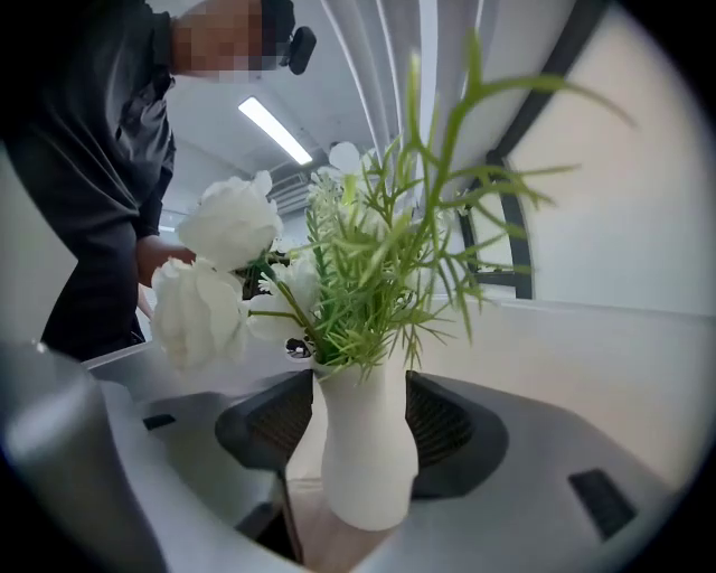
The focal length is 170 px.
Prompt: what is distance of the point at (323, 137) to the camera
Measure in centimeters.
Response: roughly 192.8cm

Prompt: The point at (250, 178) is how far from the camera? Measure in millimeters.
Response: roughly 2401mm

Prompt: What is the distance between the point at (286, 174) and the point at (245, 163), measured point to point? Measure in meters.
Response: roughly 0.730m

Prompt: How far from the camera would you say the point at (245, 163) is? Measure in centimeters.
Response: roughly 208.6cm

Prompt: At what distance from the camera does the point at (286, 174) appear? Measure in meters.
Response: roughly 2.527m

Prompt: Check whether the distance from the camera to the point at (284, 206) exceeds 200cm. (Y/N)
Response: Y

